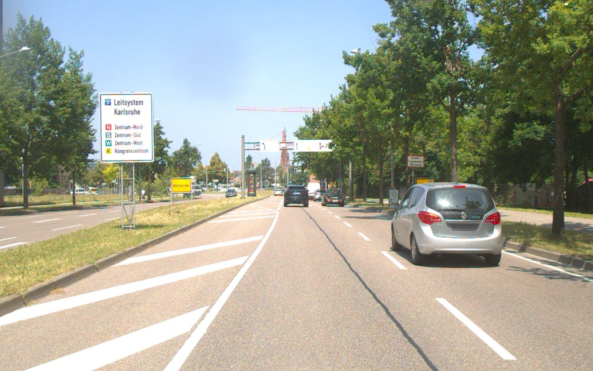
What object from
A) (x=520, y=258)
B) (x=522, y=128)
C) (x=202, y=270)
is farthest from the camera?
(x=522, y=128)

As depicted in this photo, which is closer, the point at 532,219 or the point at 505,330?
the point at 505,330

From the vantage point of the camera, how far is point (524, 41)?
1553 cm

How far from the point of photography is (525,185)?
46.1 meters

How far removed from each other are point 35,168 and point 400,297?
45.9 meters

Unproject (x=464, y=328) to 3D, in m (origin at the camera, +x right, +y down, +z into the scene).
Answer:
(1.81, 1.46, 6.52)

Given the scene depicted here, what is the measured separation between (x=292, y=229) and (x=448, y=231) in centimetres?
1013

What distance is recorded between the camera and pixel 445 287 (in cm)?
919

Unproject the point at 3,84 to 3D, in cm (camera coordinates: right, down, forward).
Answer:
(-1723, -566, 3648)

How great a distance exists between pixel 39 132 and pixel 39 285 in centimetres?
3823

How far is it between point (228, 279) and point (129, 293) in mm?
1775

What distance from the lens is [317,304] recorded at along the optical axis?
7690 millimetres

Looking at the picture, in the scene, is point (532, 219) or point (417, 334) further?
point (532, 219)

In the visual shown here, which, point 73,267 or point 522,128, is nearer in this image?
point 73,267

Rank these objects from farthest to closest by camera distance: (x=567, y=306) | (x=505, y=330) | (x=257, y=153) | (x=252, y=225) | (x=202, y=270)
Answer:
(x=257, y=153), (x=252, y=225), (x=202, y=270), (x=567, y=306), (x=505, y=330)

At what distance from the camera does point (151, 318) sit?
273 inches

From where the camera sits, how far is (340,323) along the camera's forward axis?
22.5 ft

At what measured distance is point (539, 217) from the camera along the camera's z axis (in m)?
23.9

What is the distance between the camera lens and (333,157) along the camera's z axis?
240ft

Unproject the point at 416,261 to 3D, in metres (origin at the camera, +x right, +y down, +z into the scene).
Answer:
(2.40, 1.43, 12.13)

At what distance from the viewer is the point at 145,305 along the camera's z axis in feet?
25.4

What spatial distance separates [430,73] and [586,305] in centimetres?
1750

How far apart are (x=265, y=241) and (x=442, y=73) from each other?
1147 cm
